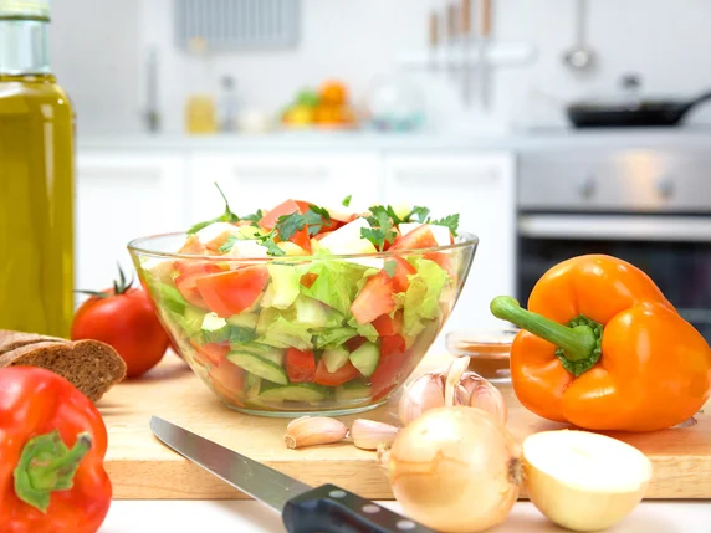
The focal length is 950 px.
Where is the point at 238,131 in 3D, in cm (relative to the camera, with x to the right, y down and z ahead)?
(-49, -57, 397)

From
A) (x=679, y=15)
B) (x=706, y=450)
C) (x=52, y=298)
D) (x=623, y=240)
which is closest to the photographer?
(x=706, y=450)

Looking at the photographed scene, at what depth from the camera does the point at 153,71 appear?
417 cm

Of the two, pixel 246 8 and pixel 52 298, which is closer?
pixel 52 298

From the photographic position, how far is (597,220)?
9.60 ft

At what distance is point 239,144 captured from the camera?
3.22 m

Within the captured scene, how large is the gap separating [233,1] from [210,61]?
0.28 metres

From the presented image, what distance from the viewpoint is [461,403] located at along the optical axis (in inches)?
32.3

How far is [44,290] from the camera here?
3.62 ft

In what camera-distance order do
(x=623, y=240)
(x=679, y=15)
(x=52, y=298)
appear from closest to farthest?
(x=52, y=298), (x=623, y=240), (x=679, y=15)

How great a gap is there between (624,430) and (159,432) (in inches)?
16.4

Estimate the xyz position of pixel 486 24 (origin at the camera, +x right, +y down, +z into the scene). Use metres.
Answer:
(0.52, -0.95, 3.74)

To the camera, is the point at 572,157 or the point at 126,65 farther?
the point at 126,65

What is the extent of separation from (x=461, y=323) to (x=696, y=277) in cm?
74

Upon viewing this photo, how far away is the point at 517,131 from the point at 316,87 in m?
0.89

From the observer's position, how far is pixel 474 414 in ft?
2.16

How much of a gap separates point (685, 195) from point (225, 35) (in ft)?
7.19

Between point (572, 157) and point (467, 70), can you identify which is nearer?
point (572, 157)

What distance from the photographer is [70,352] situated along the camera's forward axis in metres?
0.91

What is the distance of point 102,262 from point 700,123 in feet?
7.52

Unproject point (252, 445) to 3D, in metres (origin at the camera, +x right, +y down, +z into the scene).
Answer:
(-0.09, 0.16, 0.84)

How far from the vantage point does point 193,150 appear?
128 inches

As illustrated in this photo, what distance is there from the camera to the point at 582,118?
3.17 metres
